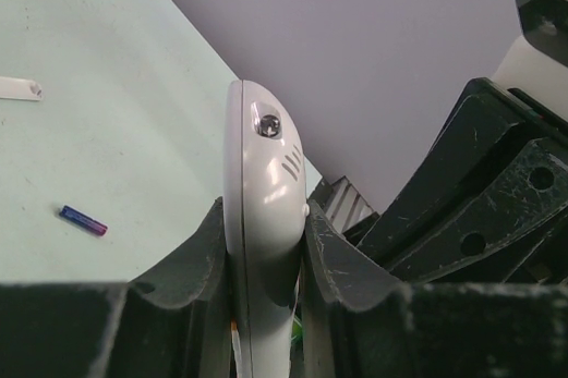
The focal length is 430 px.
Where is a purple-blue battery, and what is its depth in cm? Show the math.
Position in the image: (69, 214)
Endpoints: (61, 209), (105, 232)
Size in the image = sqrt((105 - 61)**2 + (232 - 209)**2) = 50 px
Physical size ~ 4.3 cm
Depth = focal length * physical size / size in the image = 430 * 4.3 / 50 = 37.0 cm
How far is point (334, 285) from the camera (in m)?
0.080
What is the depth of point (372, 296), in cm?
7.3
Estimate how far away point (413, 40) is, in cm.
77.0
